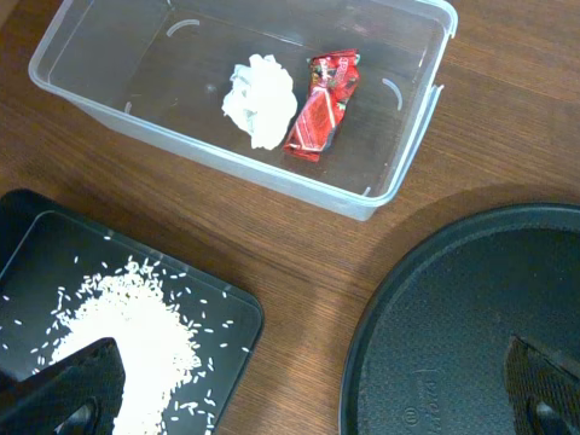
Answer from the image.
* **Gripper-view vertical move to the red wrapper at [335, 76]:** Up.
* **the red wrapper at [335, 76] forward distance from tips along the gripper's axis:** 33 centimeters.
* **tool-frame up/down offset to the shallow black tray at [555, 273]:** Down 13 centimeters.
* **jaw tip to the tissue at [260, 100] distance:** 31 centimeters.
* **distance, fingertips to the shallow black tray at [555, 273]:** 34 centimeters.
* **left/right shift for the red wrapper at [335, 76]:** Right 2 centimeters.
